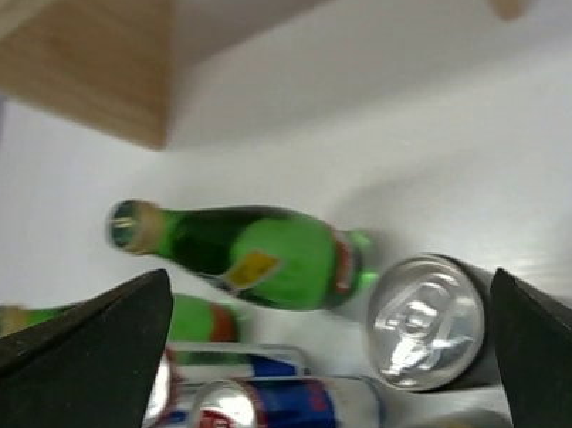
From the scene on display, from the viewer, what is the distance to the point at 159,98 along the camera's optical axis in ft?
2.007

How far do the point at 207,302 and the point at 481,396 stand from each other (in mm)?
234

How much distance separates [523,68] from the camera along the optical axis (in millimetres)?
358

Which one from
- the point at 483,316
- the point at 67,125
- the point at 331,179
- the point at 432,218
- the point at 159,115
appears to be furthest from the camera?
the point at 67,125

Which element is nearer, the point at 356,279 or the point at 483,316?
the point at 483,316

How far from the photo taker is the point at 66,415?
0.100m

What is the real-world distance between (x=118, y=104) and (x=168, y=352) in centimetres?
31.6

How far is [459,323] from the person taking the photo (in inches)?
8.13

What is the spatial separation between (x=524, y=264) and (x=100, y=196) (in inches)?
19.47

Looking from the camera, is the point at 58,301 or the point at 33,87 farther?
the point at 58,301

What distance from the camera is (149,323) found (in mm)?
138

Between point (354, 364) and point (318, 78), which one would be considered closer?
point (354, 364)

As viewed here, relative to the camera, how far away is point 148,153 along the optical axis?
622 millimetres

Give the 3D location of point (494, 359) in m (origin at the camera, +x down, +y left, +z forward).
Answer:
(0.057, -0.082, 0.212)

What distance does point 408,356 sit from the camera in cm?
21.7

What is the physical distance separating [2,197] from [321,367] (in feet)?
2.031

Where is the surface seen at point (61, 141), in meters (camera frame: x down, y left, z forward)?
(-0.095, 0.288, 0.759)

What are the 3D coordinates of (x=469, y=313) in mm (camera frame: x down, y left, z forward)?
(38, -69, 205)

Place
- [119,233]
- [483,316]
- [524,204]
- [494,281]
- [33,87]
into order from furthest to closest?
1. [33,87]
2. [524,204]
3. [119,233]
4. [483,316]
5. [494,281]

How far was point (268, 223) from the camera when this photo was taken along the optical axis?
34.2cm

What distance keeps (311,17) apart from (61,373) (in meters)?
0.452

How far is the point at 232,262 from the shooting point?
1.060 feet

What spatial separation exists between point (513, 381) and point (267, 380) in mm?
208
